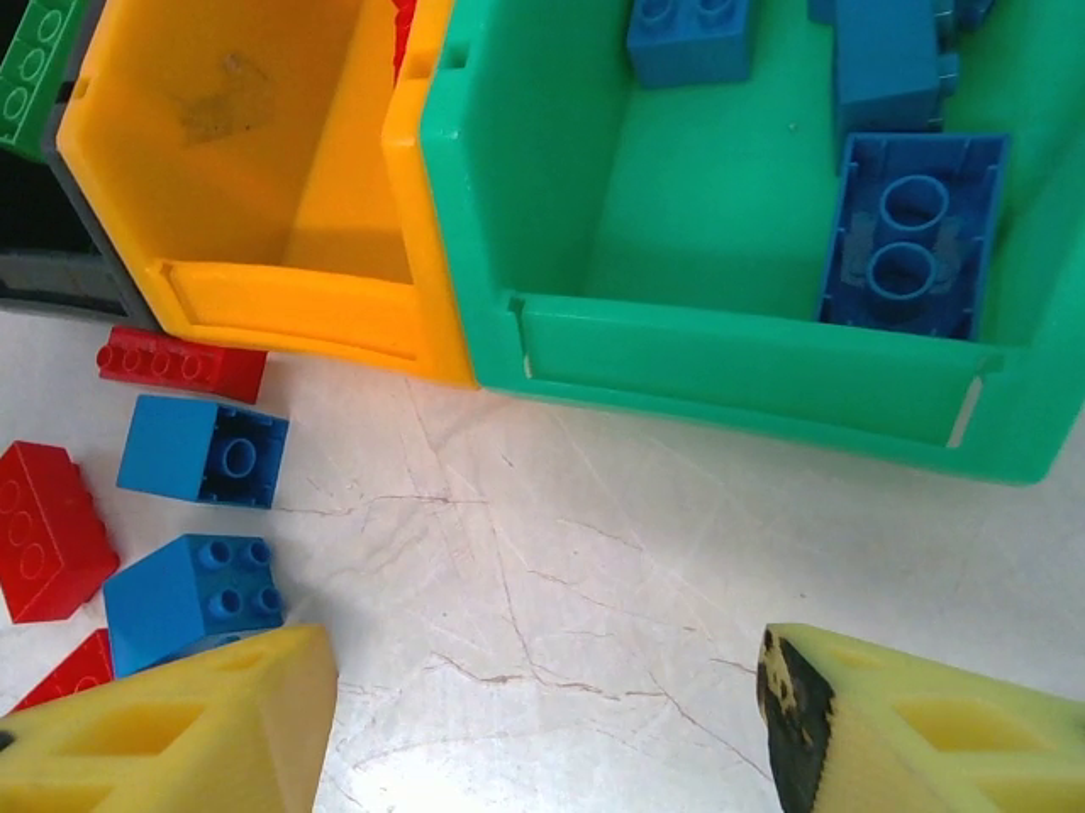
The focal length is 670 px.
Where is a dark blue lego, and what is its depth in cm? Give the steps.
Pixel: (190, 449)
Edges: (193, 500), (212, 402)
Size in the image = sqrt((212 - 193)^2 + (500 - 402)^2) = 100 px
True size ≈ 3.1 cm
Depth = focal length * true size / size in the image = 670 * 3.1 / 100 = 20.8 cm
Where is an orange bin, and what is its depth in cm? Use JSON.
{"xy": [239, 136], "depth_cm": 21.9}
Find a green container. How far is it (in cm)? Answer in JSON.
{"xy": [634, 232], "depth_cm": 19.2}
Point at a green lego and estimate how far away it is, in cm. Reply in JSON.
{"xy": [31, 68], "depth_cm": 24.8}
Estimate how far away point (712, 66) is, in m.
0.187
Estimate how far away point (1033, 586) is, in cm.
14.2
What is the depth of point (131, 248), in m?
0.198
